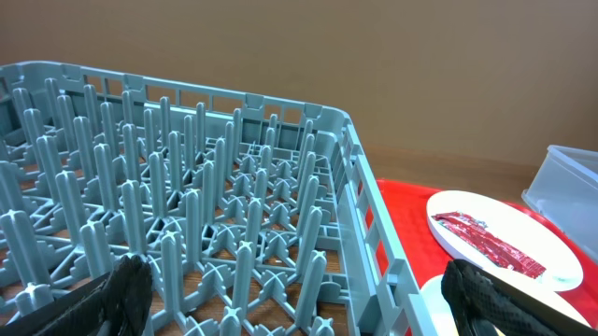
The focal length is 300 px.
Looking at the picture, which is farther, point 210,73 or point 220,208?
point 210,73

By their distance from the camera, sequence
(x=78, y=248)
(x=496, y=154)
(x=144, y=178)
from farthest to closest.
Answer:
1. (x=496, y=154)
2. (x=144, y=178)
3. (x=78, y=248)

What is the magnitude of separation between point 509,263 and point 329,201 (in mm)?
233

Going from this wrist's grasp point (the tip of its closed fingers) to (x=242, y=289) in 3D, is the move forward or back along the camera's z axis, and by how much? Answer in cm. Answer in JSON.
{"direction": "forward", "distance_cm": 12.3}

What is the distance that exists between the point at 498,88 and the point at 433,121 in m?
0.14

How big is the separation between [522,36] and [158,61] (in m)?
0.67

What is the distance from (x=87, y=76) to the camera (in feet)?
1.50

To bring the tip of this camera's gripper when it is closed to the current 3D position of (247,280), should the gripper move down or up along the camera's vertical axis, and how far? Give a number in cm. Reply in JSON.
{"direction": "down", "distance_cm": 4.5}

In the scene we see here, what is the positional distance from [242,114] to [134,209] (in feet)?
0.89

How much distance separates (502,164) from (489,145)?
57mm

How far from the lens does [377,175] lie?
52.7cm

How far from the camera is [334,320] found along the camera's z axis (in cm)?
26.8

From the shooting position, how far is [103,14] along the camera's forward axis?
0.51 m

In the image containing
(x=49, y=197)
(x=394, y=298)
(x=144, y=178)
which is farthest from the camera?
(x=144, y=178)

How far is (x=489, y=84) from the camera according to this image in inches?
23.33

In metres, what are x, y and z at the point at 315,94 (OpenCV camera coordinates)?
(0.030, -0.145, 0.593)

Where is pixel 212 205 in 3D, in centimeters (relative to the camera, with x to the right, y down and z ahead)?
(-9.0, 3.8, 31.5)

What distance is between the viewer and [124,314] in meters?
0.08

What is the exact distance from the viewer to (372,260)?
0.26m

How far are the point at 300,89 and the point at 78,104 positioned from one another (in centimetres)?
37.1

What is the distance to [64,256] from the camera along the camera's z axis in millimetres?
268

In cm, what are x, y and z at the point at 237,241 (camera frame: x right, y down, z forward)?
(-6.5, 7.6, 31.9)

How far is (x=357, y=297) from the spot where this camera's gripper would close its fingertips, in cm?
18.9

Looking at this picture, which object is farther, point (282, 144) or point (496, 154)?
point (496, 154)

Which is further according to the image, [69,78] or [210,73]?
[210,73]

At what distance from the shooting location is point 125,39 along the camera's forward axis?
535mm

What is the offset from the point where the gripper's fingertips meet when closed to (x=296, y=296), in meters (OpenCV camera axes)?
(-0.002, 0.087, 0.191)
